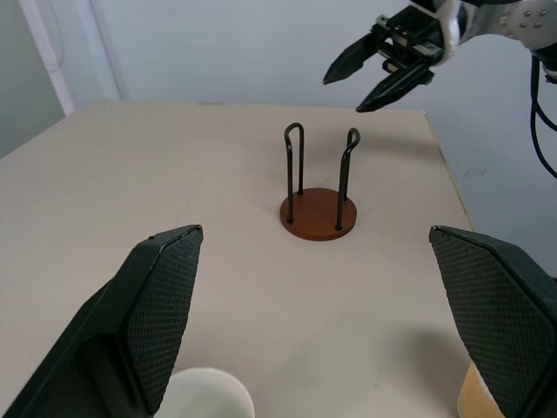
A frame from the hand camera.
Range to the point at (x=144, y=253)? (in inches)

2.9

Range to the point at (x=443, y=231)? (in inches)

3.8

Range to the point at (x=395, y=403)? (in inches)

10.4

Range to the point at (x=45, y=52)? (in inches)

30.3

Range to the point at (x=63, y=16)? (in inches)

29.6

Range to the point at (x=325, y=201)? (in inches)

17.3

